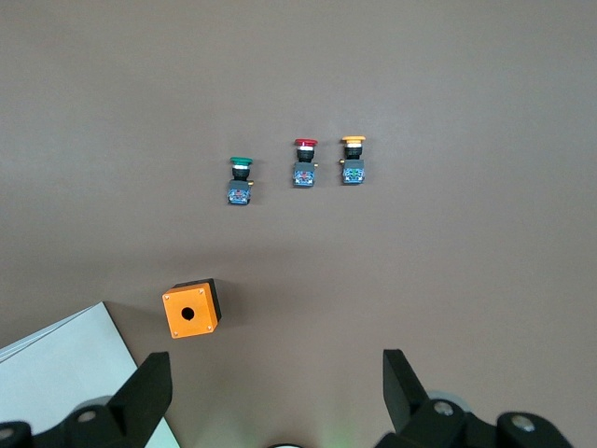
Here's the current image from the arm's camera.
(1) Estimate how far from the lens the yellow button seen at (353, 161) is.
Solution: approx. 60.2 cm
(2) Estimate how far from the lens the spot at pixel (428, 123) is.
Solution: approx. 61.7 cm
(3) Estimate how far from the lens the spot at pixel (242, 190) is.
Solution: approx. 61.0 cm
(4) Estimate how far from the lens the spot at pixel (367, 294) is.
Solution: approx. 65.9 cm
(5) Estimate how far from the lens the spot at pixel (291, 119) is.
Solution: approx. 61.9 cm
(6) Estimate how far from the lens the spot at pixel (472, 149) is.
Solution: approx. 62.2 cm
